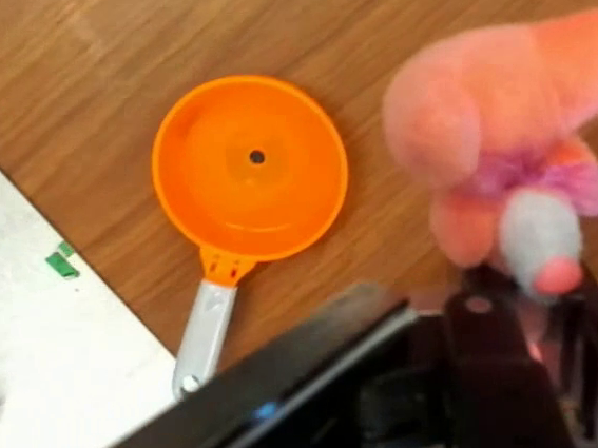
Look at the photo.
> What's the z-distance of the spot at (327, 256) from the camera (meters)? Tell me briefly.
The spot at (327, 256) sits 0.39 meters from the camera.
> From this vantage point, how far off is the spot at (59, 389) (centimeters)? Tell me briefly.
From where the picture was taken, the spot at (59, 389) is about 116 centimeters away.
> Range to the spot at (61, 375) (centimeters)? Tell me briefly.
The camera is separated from the spot at (61, 375) by 116 centimeters.
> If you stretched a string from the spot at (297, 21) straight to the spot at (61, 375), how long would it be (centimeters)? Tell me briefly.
distance from the spot at (297, 21) to the spot at (61, 375) is roughly 91 centimeters
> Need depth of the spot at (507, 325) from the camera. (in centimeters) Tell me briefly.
From where the picture was taken, the spot at (507, 325) is about 12 centimeters away.
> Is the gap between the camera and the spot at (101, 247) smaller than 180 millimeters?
no
